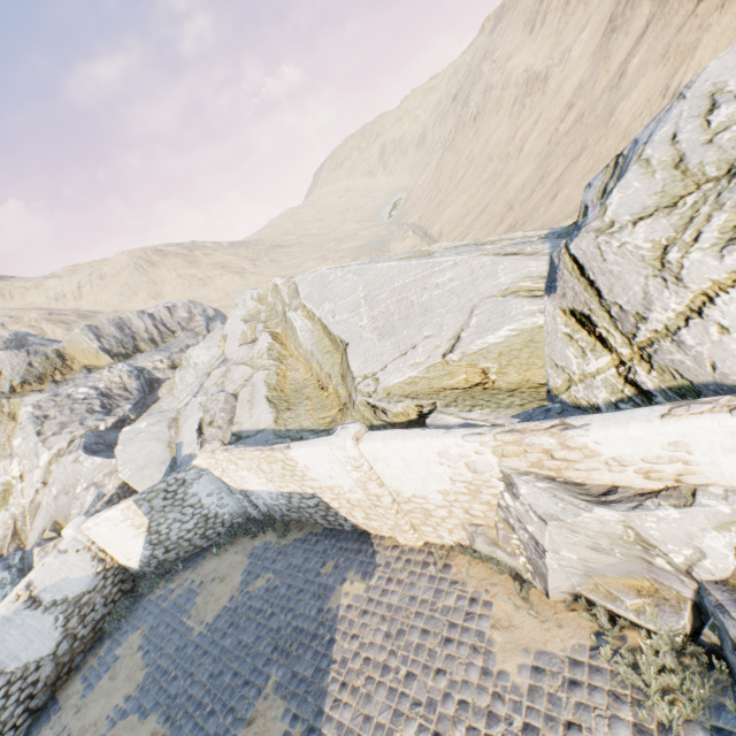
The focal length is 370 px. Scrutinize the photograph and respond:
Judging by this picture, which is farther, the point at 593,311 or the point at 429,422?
the point at 429,422

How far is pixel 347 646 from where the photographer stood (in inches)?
288

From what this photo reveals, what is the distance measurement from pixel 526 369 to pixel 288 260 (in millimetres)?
71877

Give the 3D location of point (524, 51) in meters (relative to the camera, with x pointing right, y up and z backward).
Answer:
(25.77, 52.01, -60.41)

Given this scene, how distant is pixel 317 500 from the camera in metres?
9.92

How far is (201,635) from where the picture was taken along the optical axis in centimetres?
972

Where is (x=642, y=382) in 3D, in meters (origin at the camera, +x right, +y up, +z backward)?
(4.26, -0.22, -5.72)

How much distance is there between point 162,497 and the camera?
12.5m

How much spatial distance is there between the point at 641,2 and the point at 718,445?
5319 cm

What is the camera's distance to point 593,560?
5.29 meters

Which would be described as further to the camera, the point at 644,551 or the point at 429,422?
the point at 429,422

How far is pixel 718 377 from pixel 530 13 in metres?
95.8

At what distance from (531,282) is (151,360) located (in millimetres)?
28567

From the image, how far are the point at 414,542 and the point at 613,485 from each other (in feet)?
15.4

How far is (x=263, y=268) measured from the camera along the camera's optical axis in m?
71.3

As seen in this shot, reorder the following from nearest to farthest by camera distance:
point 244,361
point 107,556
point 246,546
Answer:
point 246,546 < point 107,556 < point 244,361

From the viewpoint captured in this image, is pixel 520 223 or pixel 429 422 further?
pixel 520 223

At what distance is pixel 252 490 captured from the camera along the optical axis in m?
11.8

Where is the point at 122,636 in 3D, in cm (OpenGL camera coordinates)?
(-767, -839, -1150)

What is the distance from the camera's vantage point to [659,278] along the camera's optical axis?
5.07 meters

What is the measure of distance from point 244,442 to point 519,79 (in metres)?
69.3

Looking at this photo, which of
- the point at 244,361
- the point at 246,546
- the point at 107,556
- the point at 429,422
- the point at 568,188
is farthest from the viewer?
the point at 568,188

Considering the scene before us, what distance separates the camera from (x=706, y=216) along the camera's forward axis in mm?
4926
